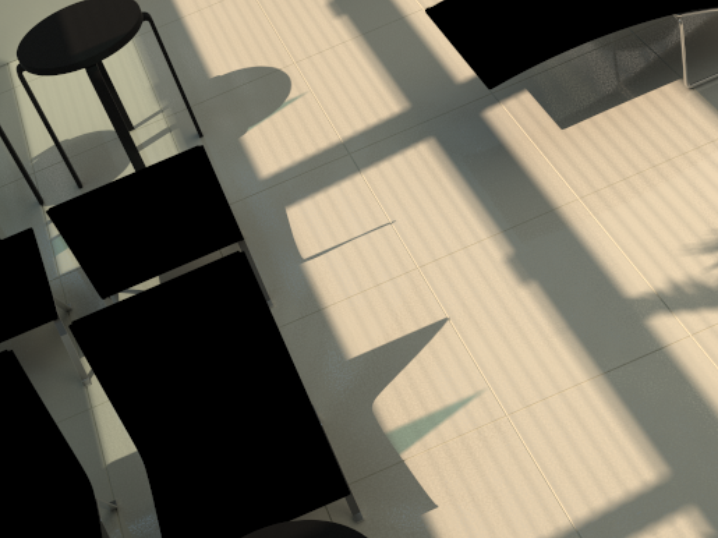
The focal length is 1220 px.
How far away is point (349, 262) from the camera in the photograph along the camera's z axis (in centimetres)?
602

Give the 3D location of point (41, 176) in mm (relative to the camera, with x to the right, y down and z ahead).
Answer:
(-1820, -493, 7501)

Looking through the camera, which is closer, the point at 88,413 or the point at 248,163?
the point at 88,413

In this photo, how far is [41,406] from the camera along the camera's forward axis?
15.6 feet

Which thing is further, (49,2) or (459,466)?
(49,2)

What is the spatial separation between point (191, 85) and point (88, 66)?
1262 millimetres

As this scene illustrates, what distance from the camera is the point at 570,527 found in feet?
14.3

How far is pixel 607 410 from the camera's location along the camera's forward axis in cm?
478

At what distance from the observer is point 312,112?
7.19 m

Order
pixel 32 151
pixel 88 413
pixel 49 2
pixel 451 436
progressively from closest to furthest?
pixel 451 436 < pixel 88 413 < pixel 32 151 < pixel 49 2

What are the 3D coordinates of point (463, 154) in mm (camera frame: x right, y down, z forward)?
(534, -559, 6458)

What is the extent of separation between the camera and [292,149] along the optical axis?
6948mm

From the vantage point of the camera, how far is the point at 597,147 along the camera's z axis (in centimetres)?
618

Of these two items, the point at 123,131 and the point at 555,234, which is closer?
the point at 555,234

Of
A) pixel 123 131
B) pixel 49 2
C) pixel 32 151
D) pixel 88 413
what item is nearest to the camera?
pixel 88 413

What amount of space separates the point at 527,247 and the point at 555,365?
32.3 inches

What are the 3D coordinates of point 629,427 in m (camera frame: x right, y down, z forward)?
(1.05, 0.59, 4.68)

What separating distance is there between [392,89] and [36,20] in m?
2.81

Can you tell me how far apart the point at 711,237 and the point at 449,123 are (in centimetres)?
178

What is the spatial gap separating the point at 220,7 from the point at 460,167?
2.79m

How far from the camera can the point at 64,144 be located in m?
7.71

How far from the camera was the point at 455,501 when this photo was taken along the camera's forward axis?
4.63 metres

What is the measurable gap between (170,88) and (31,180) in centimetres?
112
